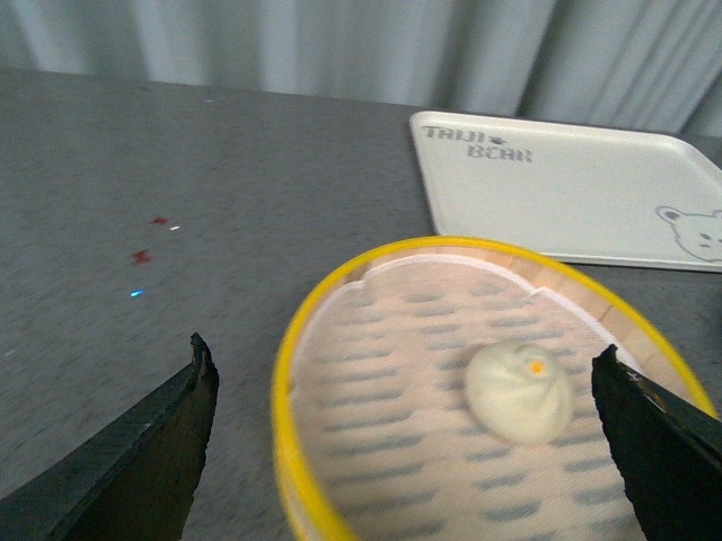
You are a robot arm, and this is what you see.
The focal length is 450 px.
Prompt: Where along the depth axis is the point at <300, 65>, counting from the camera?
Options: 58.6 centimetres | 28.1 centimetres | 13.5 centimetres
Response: 58.6 centimetres

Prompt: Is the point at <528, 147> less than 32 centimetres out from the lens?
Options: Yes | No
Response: No

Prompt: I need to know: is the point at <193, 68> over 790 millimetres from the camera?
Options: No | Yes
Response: No

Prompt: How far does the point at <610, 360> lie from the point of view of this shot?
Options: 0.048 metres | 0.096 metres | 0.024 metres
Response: 0.096 metres

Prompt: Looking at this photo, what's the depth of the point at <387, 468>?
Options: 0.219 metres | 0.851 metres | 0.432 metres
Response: 0.219 metres

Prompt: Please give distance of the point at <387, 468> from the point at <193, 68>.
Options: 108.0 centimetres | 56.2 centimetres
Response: 56.2 centimetres

